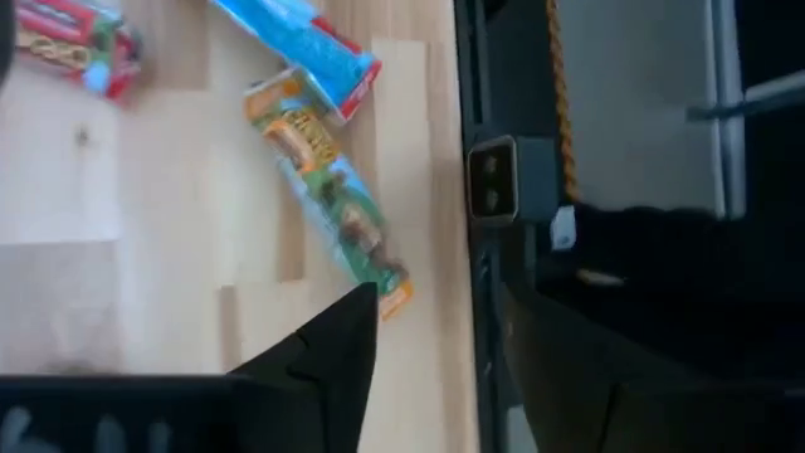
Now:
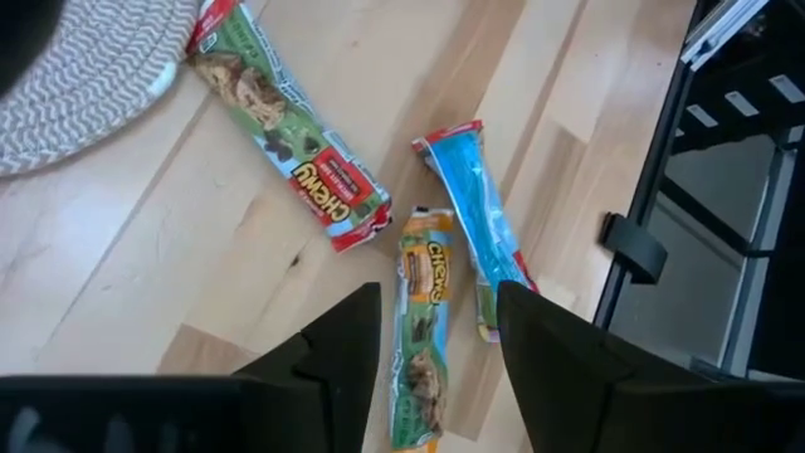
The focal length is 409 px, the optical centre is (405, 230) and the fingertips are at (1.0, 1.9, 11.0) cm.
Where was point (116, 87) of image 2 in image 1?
out of view
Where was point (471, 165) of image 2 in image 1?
out of view
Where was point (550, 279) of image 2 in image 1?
[385, 36]
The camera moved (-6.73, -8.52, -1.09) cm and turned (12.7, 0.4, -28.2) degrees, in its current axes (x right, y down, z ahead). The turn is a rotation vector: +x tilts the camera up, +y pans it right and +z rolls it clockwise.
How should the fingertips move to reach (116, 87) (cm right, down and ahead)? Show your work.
Match in image 1: out of view, so can't triangulate
Estimated depth ≈ 18.1 cm
Right of the camera ≈ -13.0 cm
Down from the camera ≈ -6.4 cm
Offset = (right, down, depth) - fingertips = (-13.0, -6.4, 18.1) - (1.0, 1.9, 11.0) = (-14.0, -8.3, 7.1) cm
Between the fingers? no
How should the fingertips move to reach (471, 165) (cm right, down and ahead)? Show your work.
Match in image 1: out of view, so can't triangulate
Estimated depth ≈ 22.8 cm
Right of the camera = (x - centre x) × depth / focal length = (471 - 405) × 22.8 / 409 = 3.7 cm
Down from the camera = (y - centre y) × depth / focal length = (165 - 230) × 22.8 / 409 = -3.6 cm
Offset = (right, down, depth) - fingertips = (3.7, -3.6, 22.8) - (1.0, 1.9, 11.0) = (2.7, -5.5, 11.8) cm
Between the fingers? no
